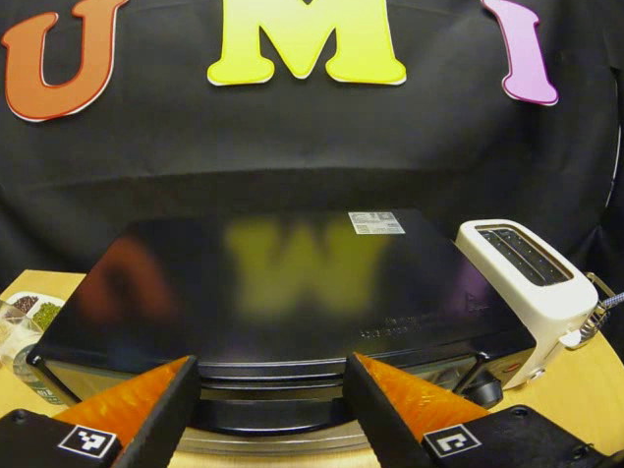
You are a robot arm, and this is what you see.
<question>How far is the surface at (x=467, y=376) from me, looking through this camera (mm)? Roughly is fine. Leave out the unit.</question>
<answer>153</answer>
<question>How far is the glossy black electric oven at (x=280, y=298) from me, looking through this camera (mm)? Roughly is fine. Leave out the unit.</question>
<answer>188</answer>
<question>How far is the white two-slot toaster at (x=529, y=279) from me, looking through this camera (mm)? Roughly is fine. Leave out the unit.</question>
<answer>258</answer>
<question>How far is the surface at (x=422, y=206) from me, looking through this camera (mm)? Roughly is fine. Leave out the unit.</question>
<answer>576</answer>
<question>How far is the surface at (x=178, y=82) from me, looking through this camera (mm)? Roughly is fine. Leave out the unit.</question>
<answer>429</answer>
